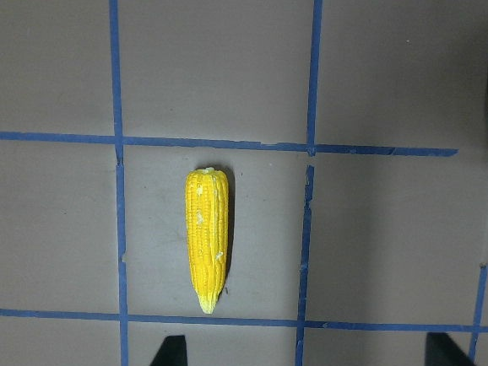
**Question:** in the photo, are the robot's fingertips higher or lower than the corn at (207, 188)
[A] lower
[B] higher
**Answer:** A

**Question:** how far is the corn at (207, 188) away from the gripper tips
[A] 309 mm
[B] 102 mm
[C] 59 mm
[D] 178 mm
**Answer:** A

